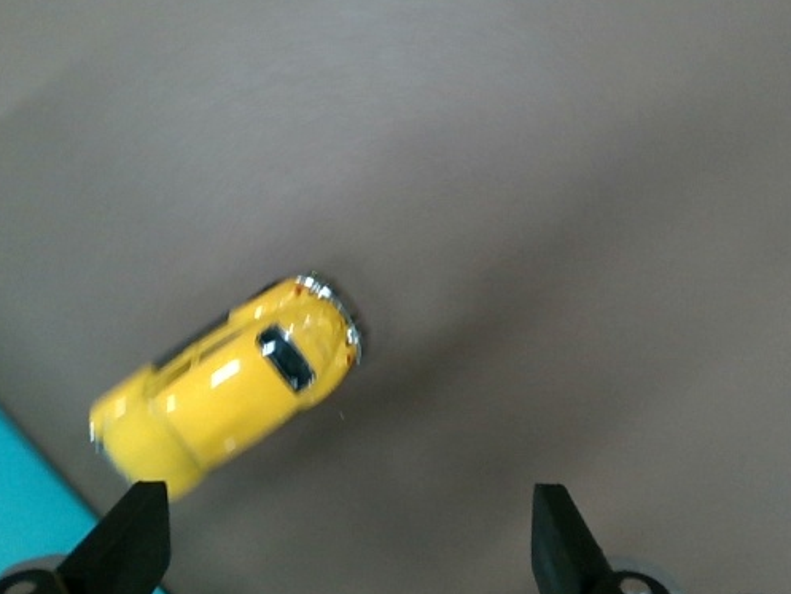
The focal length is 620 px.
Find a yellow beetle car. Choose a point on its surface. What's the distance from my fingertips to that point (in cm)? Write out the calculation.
Where the fingertips would meet: pixel (352, 498), depth ~ 16.4 cm
Yellow beetle car: pixel (193, 408), depth ~ 21.3 cm
Forward = object depth - fingertip depth = 21.3 - 16.4 = 4.9 cm
Right of the fingertips ~ -5.8 cm
Down from the fingertips ~ -1.3 cm
Straight-line distance = sqrt(forward**2 + right**2 + down**2) = sqrt(4.9**2 + (-5.8)**2 + (-1.3)**2) = 7.7 cm
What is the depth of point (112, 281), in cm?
24.1
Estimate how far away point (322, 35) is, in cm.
22.8
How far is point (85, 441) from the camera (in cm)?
25.2
